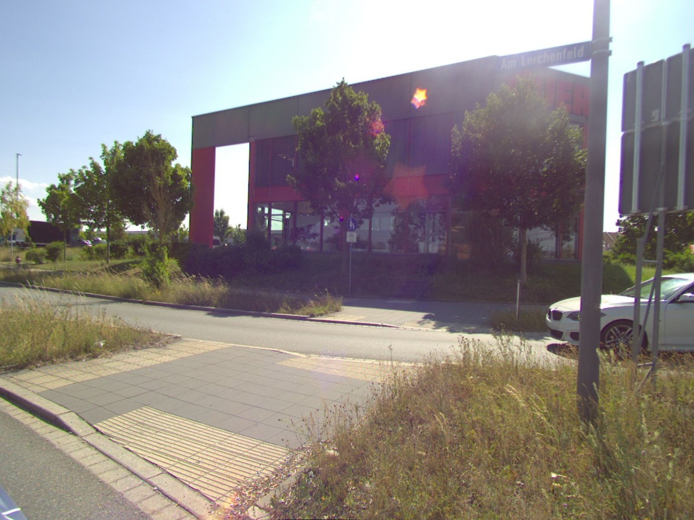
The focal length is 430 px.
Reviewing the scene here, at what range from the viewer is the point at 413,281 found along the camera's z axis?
18.9 m

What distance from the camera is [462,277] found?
1982 cm

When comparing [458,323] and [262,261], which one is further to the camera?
[262,261]

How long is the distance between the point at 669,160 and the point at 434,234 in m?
20.8

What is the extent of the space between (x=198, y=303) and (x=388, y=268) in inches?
447

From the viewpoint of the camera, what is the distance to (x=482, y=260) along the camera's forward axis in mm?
22138

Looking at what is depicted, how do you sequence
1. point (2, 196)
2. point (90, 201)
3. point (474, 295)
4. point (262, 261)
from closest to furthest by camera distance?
point (474, 295), point (262, 261), point (90, 201), point (2, 196)

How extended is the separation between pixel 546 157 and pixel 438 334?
9.57 meters

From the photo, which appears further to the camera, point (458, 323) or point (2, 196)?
point (2, 196)

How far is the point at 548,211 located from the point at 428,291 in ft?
18.0

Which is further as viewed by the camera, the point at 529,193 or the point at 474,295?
the point at 474,295

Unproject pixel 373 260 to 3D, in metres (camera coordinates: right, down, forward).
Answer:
(1.47, 0.05, 24.67)

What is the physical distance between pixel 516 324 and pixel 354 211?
10.8 meters

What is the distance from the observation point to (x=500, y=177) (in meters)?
15.9

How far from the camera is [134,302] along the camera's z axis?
14440 mm

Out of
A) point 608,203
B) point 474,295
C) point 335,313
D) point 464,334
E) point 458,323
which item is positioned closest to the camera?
point 608,203

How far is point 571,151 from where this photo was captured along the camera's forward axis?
1635 cm

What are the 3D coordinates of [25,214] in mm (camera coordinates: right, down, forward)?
(-28048, -3829, 36022)

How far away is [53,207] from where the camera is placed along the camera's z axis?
97.8 feet

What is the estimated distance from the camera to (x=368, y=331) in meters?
9.90

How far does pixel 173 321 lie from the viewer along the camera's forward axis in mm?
10494

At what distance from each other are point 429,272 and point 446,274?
3.39 feet

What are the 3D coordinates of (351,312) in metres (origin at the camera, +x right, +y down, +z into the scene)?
(0.14, 1.53, 13.11)
